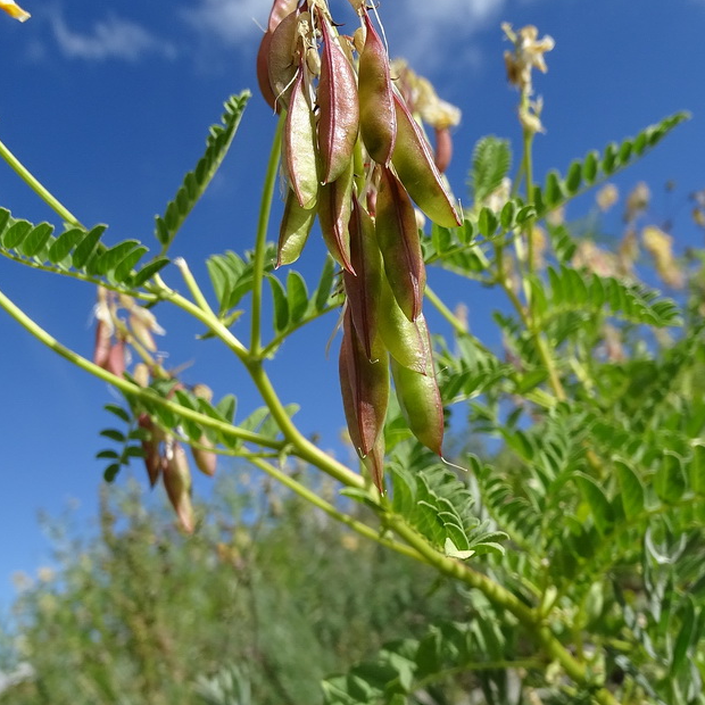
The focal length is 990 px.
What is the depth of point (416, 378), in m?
0.139
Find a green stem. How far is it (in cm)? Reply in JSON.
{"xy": [65, 349], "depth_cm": 19.0}
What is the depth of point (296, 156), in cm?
13.0
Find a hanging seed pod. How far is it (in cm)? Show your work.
Location: (334, 107)
Endpoints: (324, 10), (338, 176)
Span in the image = √((338 − 324)² + (176 − 10)²) = 167 px
Actual span ≈ 2.2 cm
Distance from the camera = focal length × actual span ÷ span in the image = 990 × 2.2 ÷ 167 = 13.0 cm
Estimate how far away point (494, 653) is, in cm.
21.2
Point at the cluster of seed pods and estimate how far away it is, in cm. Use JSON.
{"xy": [356, 183], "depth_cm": 13.4}
